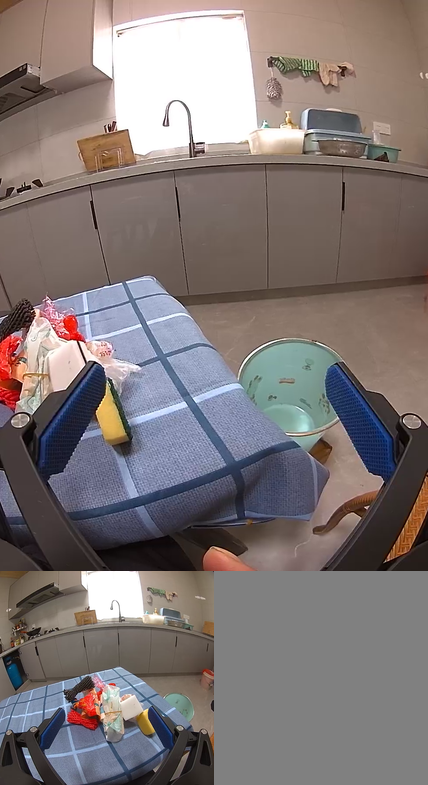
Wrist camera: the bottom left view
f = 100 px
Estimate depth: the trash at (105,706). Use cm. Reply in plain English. The distance from the camera to the trash at (105,706) is 26.8 cm.
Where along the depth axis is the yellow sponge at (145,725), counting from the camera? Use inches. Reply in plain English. The yellow sponge at (145,725) is at a depth of 9.5 in.
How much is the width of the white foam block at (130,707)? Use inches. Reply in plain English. Edge to edge, the white foam block at (130,707) spans 2.2 in.
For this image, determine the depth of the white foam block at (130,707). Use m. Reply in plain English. The camera is separated from the white foam block at (130,707) by 0.256 m.
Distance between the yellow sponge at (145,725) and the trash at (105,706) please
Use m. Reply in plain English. The 3D distance between the yellow sponge at (145,725) and the trash at (105,706) comes to 0.124 m.
